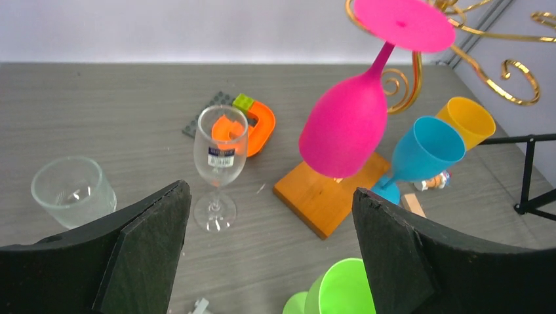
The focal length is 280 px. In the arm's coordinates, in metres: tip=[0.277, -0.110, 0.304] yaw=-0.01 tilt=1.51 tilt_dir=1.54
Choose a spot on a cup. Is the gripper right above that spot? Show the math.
Cup: pixel (72, 191)
Where the gripper would land: (230, 297)
Offset right in the picture ≈ -0.206 m
Offset up in the picture ≈ 0.097 m
Picture right, in the arm's axes = (cos(yaw), sin(yaw)) = (cos(-0.01), sin(-0.01)) = (1.000, -0.010)
Picture up, in the arm's axes = (-sin(yaw), cos(yaw)) = (0.010, 1.000)
Move = offset right × picture right + offset up × picture up = -0.206 × (1.000, -0.010) + 0.097 × (0.010, 1.000) = (-0.205, 0.099) m
New position = tip + move = (0.277, -0.110) + (-0.205, 0.099) = (0.072, -0.011) m
Length of the move = √((-0.205)² + 0.099²) = 0.228 m
Lined up (within 0.02 m)? 0.228 ≥ 0.02, so no
